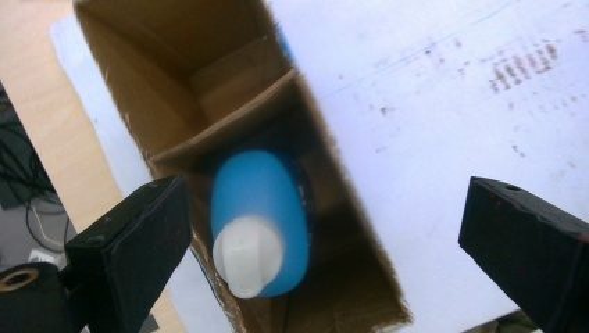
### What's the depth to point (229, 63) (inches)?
It's 13.0in away.

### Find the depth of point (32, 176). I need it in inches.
41.3in or so.

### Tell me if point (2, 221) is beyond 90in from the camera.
nope

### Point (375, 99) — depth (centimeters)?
32.8cm.

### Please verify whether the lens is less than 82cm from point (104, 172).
yep

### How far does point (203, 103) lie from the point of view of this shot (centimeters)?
Around 33.2cm.

